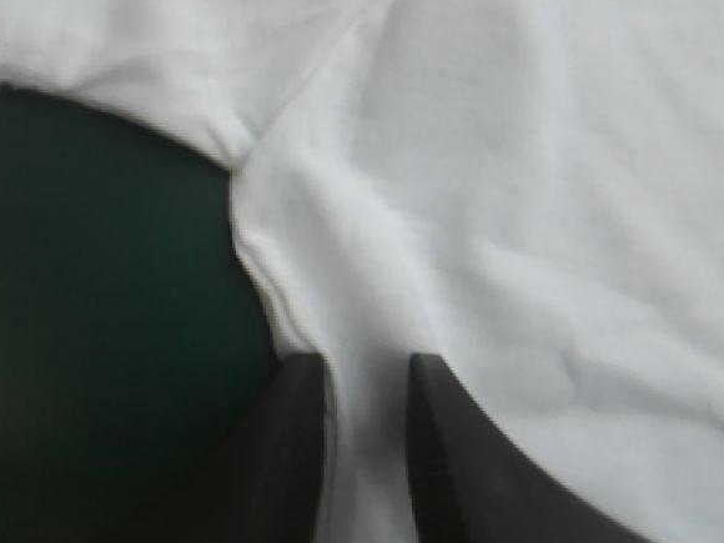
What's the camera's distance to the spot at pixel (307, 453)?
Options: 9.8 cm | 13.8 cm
9.8 cm

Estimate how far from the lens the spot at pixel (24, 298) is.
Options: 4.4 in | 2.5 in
4.4 in

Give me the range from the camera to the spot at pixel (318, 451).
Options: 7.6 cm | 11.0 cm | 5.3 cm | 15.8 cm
11.0 cm

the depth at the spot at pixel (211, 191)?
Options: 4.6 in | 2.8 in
4.6 in

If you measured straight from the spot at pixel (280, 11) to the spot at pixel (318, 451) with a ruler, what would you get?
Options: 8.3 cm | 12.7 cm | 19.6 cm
8.3 cm

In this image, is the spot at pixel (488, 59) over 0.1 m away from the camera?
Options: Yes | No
Yes

